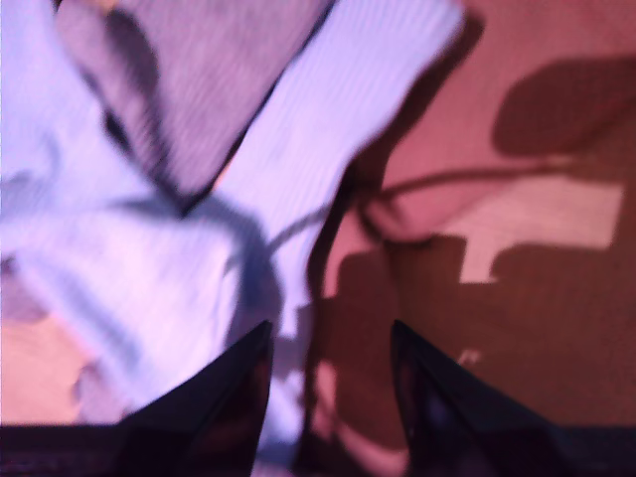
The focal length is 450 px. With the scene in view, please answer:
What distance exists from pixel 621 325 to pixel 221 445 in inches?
5.35

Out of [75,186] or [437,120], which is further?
[75,186]

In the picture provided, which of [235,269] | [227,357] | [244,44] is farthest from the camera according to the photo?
[244,44]

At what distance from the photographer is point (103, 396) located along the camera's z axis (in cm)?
20.1

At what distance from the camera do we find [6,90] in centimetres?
19.6

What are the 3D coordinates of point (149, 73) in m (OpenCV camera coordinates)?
(-0.070, -0.067, 0.180)

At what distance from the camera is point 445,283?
164 millimetres

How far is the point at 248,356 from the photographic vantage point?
0.105 metres

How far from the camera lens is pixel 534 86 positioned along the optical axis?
147 millimetres

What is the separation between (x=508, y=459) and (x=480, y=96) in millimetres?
119

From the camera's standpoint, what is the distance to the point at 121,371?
0.152 m

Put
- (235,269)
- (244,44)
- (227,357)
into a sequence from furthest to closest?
(244,44)
(235,269)
(227,357)

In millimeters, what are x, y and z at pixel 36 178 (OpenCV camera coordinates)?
(-117, -25, 183)

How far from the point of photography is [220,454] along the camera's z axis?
8.6 centimetres

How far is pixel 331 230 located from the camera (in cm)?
16.0

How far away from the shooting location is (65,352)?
20.6cm

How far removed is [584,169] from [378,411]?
109mm

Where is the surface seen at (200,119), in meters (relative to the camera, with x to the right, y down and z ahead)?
(-0.049, -0.048, 0.178)

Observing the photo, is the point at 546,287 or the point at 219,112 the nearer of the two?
the point at 546,287

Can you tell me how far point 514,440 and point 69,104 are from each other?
197mm

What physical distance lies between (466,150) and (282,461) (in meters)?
0.130

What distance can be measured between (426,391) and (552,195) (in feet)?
0.306
